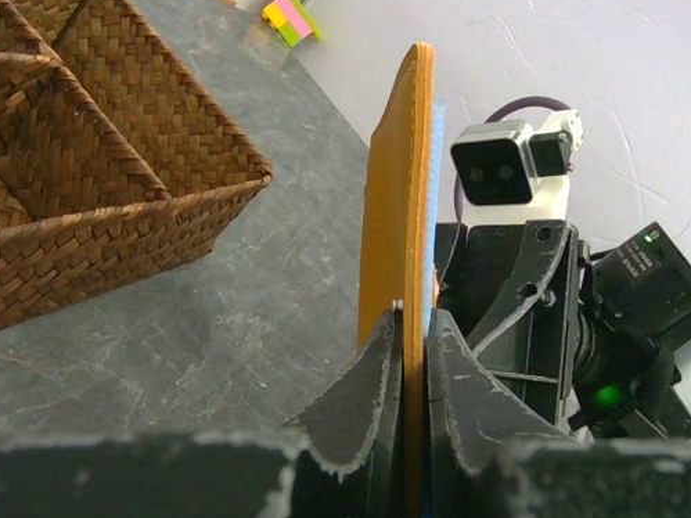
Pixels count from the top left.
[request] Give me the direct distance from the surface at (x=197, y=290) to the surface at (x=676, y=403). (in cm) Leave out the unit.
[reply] 31.3
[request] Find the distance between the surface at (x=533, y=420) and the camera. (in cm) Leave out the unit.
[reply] 7.9
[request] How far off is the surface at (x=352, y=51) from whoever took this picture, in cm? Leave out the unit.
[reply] 87.6
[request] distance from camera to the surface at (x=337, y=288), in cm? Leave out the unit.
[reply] 52.8
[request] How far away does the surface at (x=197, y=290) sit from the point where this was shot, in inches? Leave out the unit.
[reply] 15.9
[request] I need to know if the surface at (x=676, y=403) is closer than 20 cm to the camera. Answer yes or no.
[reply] No
